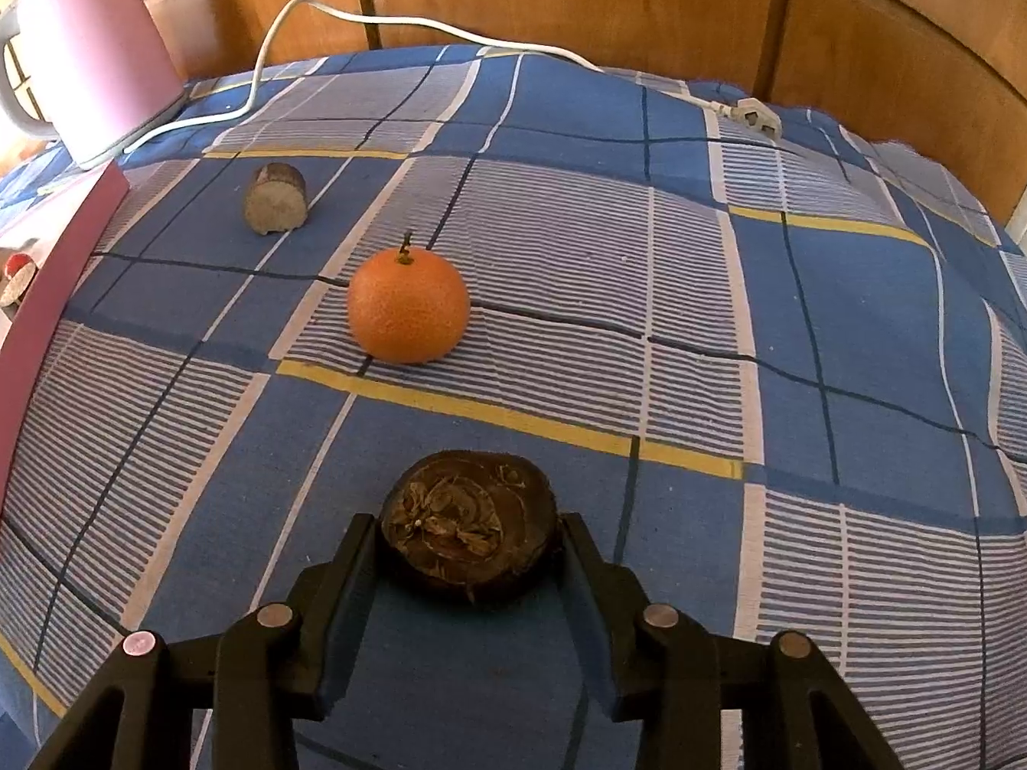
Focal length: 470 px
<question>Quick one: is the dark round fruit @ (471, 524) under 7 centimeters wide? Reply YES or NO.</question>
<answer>YES</answer>
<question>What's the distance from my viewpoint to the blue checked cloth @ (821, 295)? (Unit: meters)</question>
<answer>About 0.171 meters.</answer>
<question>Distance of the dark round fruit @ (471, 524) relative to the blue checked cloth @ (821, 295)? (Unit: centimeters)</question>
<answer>~19.5 centimeters</answer>
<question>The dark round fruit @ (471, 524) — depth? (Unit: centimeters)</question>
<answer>The depth is 10.3 centimeters.</answer>
